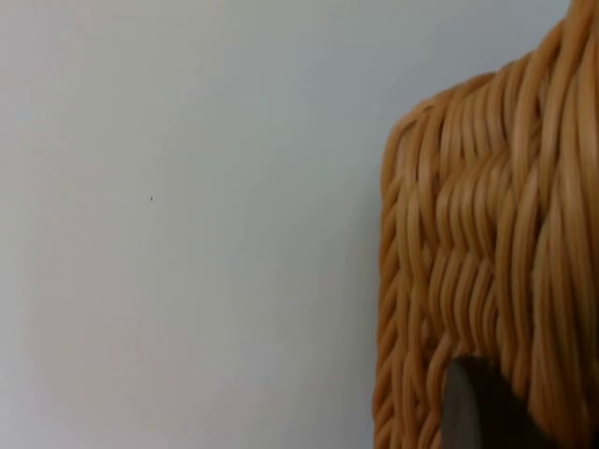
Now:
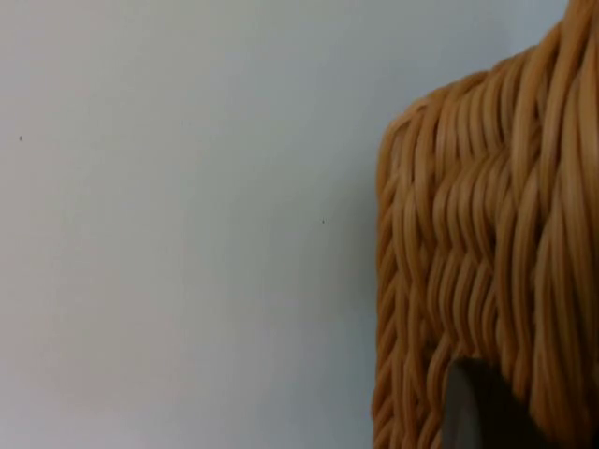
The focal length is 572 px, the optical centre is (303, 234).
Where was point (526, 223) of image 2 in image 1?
moved
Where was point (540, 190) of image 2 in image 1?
moved
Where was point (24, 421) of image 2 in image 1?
out of view
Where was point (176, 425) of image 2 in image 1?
out of view
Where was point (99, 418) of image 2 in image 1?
out of view
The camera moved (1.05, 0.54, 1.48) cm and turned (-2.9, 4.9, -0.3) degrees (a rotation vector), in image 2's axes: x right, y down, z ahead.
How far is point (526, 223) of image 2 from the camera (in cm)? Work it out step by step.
In image 1: it moved, so can't triangulate
Estimated depth ≈ 9.9 cm
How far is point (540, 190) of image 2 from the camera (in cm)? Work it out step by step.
In image 1: it moved, so can't triangulate
Estimated depth ≈ 9.9 cm
